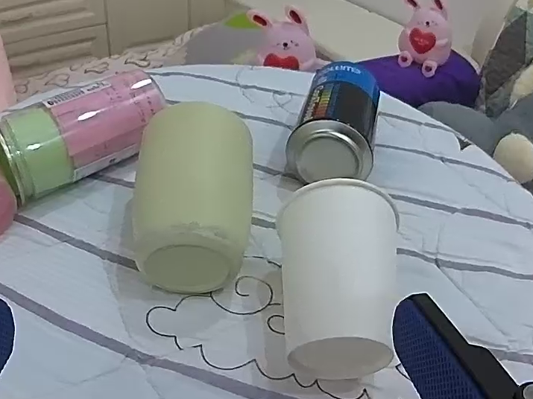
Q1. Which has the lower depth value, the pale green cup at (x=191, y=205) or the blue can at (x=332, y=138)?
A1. pale green cup

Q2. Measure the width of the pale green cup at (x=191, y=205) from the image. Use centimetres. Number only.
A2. 6.8

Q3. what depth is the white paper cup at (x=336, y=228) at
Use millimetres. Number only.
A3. 216

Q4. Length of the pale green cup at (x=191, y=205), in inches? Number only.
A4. 4.6

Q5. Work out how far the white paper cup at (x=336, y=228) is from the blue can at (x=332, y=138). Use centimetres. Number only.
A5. 10.7

